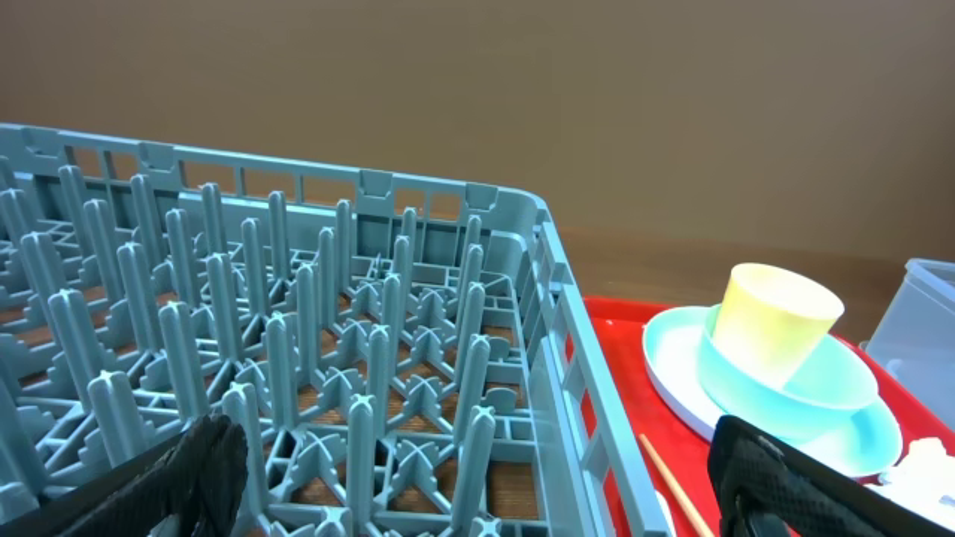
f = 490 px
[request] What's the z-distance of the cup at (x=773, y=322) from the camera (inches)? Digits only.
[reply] 13.3
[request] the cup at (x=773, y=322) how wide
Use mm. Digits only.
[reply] 71
